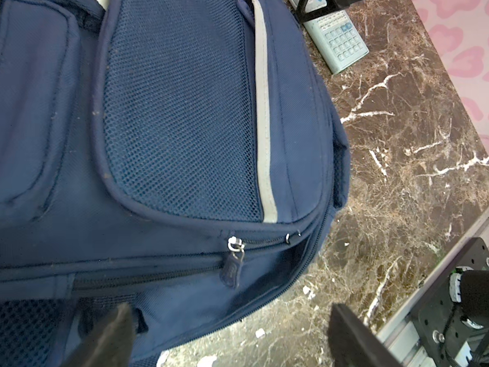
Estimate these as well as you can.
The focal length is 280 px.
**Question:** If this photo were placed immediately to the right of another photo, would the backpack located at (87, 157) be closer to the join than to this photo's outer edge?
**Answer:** yes

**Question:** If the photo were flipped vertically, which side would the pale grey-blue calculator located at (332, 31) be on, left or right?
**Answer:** right

